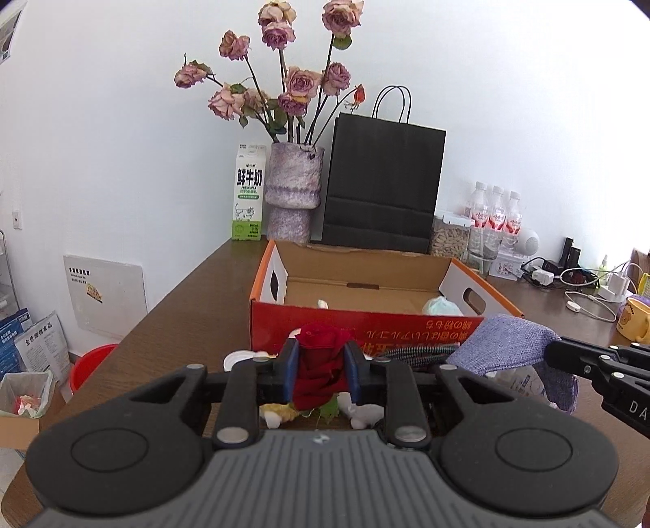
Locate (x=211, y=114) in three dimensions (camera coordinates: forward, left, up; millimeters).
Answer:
(721, 307, 435)

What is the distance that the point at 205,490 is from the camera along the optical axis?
4.1 cm

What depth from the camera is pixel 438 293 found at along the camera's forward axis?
0.551 m

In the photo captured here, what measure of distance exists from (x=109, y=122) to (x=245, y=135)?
50.0cm

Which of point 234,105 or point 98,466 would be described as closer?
point 98,466

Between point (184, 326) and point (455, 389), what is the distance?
357 millimetres

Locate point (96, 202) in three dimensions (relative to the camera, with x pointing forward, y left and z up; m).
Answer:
(0.810, 0.775, 0.237)

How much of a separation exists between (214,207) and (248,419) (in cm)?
83.1

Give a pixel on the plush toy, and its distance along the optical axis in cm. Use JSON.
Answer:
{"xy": [276, 414], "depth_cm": 21.2}

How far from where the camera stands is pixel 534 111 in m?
0.663

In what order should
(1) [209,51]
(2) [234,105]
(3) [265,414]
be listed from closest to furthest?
(3) [265,414] → (2) [234,105] → (1) [209,51]

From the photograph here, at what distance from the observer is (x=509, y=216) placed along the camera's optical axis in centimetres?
74.7

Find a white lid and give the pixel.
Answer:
(231, 359)

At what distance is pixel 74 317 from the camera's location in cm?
98.0

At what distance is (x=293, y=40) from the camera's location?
450mm

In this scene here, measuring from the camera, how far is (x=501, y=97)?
0.661 meters

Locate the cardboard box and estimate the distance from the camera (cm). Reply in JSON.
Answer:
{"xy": [366, 321], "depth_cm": 30.7}

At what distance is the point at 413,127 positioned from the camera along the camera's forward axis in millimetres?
625

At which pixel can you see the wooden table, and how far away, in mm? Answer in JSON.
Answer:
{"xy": [195, 309], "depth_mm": 404}

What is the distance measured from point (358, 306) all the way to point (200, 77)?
0.578m

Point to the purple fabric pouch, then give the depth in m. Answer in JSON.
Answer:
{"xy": [504, 345], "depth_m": 0.167}

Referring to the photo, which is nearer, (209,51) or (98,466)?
(98,466)
